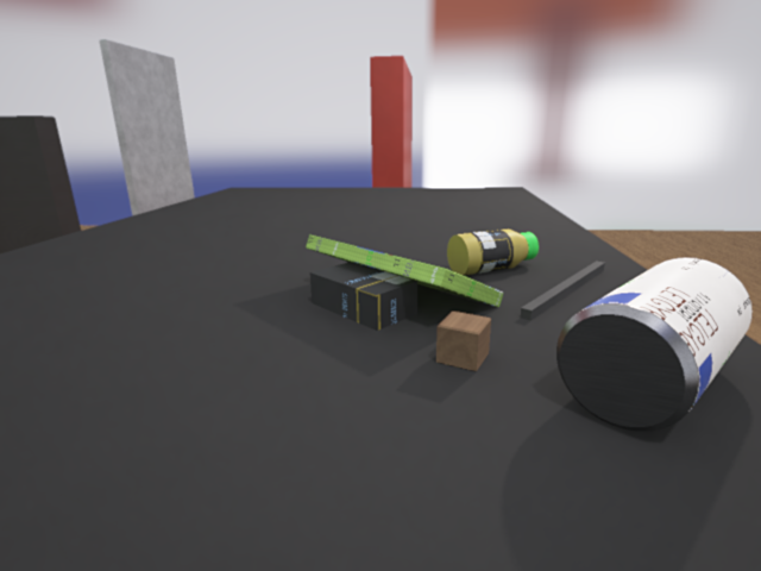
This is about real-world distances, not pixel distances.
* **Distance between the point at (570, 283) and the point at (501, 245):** 8.0 cm
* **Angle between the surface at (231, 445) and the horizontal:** 0 degrees
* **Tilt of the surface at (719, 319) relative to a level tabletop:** 55 degrees
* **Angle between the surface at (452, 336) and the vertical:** 1 degree
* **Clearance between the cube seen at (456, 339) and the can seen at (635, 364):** 4.8 cm
